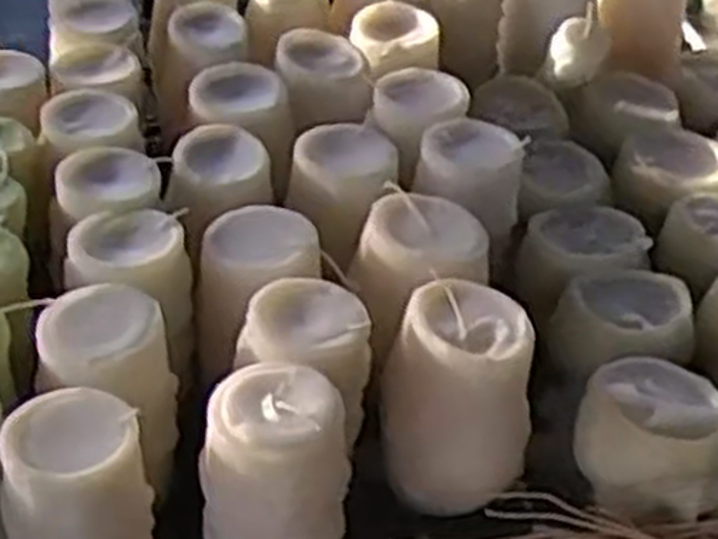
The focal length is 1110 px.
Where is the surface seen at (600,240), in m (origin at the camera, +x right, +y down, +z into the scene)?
(0.142, -0.017, 0.661)

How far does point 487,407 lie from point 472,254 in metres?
0.089

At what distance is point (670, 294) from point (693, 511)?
4.77 inches

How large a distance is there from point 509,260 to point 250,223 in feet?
0.567

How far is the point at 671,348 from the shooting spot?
0.591 m

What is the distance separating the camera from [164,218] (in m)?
0.577

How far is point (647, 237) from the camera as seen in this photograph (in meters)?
0.663

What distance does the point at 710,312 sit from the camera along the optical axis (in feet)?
2.031

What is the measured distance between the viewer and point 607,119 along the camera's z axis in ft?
2.523

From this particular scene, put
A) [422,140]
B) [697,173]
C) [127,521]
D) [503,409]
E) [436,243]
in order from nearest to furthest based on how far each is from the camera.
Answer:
[127,521] → [503,409] → [436,243] → [422,140] → [697,173]

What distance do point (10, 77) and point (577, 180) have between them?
35.9 centimetres

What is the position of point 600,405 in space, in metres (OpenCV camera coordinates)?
(0.118, 0.067, 0.554)

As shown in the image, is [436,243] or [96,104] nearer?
[436,243]

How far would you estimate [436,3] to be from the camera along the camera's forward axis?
0.809 metres

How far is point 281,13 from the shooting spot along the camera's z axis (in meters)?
0.766

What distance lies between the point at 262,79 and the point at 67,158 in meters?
0.149

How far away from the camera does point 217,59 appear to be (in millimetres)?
716

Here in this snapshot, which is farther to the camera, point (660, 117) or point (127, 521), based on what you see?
point (660, 117)

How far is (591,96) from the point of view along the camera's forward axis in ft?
2.555

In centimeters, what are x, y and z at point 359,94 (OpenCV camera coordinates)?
(0.0, -11.0, 70.0)

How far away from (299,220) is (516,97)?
0.758 feet

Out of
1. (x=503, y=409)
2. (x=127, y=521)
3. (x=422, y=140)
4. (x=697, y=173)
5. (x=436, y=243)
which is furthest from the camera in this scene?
(x=697, y=173)
